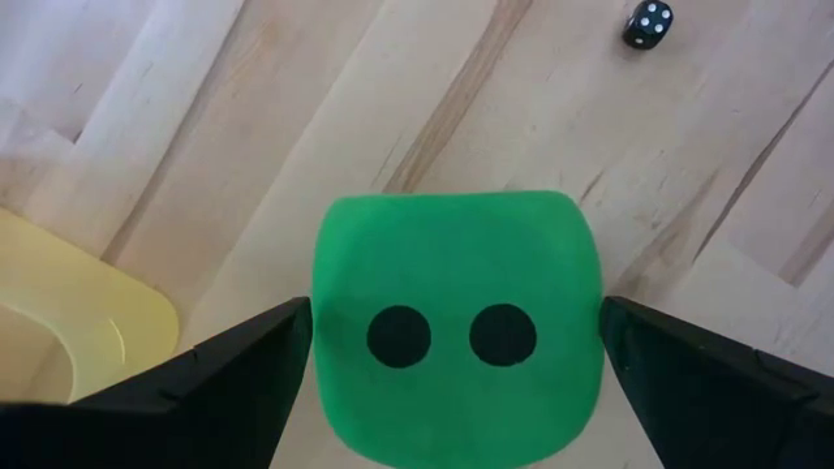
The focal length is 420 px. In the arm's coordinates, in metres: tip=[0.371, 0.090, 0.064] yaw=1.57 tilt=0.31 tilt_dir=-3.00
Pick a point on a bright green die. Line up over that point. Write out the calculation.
Bright green die: pixel (455, 325)
Spot straight below the gripper: (459, 311)
Gap right in the image ≈ -0.001 m
Gap up in the image ≈ -0.004 m
Image right, in the arm's axes = (cos(yaw), sin(yaw)) = (cos(1.57), sin(1.57)) = (0.001, 1.000)
Image up, in the arm's axes = (-sin(yaw), cos(yaw)) = (-1.000, 0.001)
Move = gap right * image right + gap up * image up = -0.001 * (0.001, 1.000) + (-0.004) * (-1.000, 0.001) = (0.004, -0.001) m
New position = tip + move = (0.371, 0.090) + (0.004, -0.001) = (0.375, 0.089) m
Length of the move = sqrt(0.004^2 + (-0.001)^2) = 0.004 m
Lined up before the move (within 0.02 m)? 0.004 < 0.02, so yes
